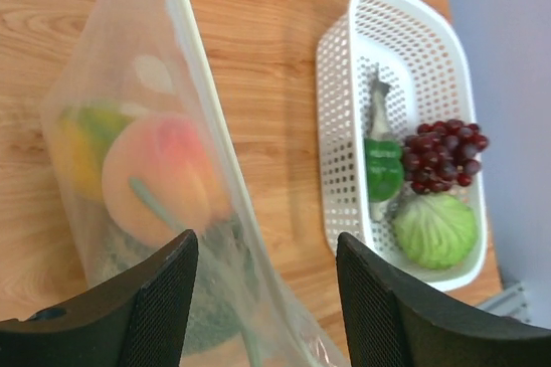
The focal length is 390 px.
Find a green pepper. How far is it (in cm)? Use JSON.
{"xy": [384, 169], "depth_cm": 39.1}
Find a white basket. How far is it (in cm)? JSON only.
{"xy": [388, 28], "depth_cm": 52.4}
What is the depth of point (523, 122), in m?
0.684
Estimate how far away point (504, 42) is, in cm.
69.4
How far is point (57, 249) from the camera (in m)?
0.299
